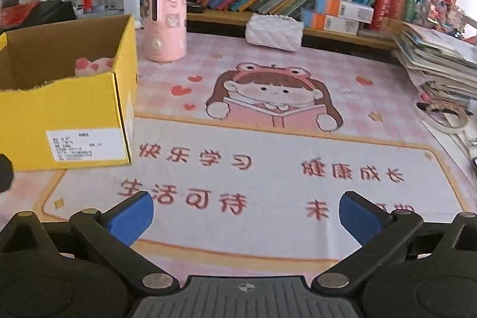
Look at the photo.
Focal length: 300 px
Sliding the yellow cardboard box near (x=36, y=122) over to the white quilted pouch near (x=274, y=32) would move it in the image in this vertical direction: up.
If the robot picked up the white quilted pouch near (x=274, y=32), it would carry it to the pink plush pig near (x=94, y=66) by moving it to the left in the frame.
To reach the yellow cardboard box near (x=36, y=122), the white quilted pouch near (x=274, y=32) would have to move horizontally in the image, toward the left.
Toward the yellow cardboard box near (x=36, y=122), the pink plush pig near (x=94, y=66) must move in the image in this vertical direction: down.
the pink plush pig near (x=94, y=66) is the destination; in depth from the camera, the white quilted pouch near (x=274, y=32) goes closer
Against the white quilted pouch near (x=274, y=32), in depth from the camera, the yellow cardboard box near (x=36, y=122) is closer.
